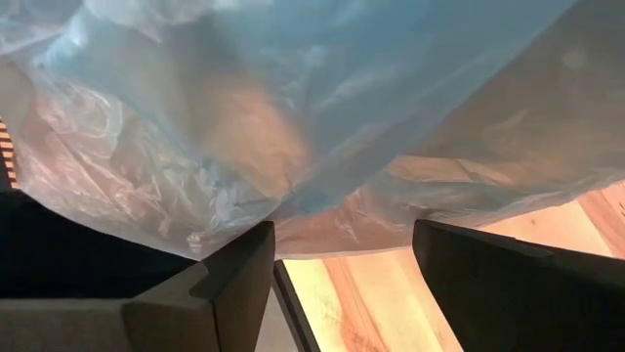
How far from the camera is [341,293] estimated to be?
0.27 metres

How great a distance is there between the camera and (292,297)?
28.7 centimetres

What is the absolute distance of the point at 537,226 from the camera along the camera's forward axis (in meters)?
0.23

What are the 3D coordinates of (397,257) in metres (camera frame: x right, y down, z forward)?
(0.069, 0.064, 0.258)

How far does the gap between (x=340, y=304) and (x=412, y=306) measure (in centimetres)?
5.9

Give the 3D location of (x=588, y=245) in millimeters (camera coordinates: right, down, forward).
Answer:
(188, 46, 214)

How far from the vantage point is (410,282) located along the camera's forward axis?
0.25 m

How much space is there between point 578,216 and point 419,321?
0.445 ft

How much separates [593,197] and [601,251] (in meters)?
0.04

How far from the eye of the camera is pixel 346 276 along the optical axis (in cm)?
27.0

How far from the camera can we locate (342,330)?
0.27m

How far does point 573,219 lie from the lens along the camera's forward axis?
0.716ft

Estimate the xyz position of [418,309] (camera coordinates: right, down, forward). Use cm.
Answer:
(8.3, 10.3, 24.8)

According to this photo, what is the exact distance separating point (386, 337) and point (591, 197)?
0.18 m

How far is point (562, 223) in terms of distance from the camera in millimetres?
221

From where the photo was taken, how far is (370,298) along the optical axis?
0.859ft

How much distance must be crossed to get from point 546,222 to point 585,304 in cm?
20.9
